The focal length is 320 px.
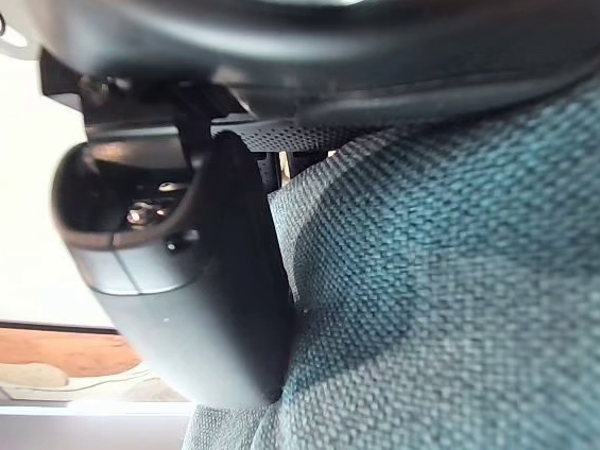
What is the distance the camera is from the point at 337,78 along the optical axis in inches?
1.94

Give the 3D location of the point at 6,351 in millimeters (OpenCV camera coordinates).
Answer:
(-978, 425, 1107)

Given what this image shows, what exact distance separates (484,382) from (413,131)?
0.155 ft

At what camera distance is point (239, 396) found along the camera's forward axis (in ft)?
0.247

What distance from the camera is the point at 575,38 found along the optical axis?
0.142 feet

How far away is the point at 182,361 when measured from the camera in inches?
2.72

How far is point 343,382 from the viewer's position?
6.3 cm

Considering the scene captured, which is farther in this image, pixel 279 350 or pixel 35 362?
pixel 35 362

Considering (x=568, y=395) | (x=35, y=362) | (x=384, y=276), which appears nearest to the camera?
(x=568, y=395)

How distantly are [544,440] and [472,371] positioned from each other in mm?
12

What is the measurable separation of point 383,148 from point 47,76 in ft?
0.202

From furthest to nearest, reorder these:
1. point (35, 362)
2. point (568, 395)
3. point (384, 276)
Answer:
point (35, 362), point (384, 276), point (568, 395)

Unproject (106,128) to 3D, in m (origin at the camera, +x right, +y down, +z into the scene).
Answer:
(-0.030, -0.015, 0.053)

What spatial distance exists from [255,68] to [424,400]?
6.1 cm

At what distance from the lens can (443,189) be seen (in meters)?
0.059

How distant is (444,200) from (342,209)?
0.022 m

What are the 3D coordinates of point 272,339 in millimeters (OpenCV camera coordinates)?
(-6, 26, 72)

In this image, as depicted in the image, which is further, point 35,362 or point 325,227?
point 35,362

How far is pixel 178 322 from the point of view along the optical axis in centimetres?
6.2

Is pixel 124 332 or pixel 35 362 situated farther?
pixel 35 362

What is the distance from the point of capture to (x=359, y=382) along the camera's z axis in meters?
0.062

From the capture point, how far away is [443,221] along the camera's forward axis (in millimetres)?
59
